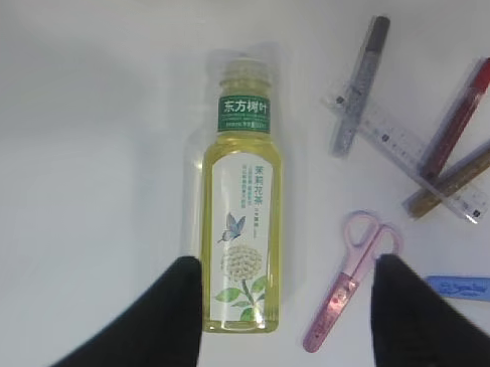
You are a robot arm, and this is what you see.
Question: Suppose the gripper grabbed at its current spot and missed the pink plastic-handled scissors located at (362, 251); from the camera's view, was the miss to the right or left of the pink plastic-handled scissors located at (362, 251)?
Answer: Left.

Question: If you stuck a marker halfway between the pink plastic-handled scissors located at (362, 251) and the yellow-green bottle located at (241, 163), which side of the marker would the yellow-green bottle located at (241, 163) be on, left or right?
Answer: Left.

